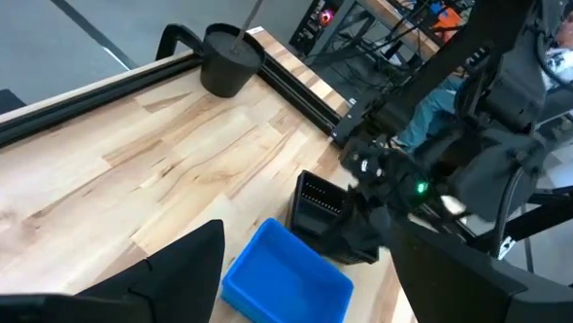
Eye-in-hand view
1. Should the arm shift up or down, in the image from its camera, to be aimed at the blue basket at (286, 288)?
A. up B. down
B
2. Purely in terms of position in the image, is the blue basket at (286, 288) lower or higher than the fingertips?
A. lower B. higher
A
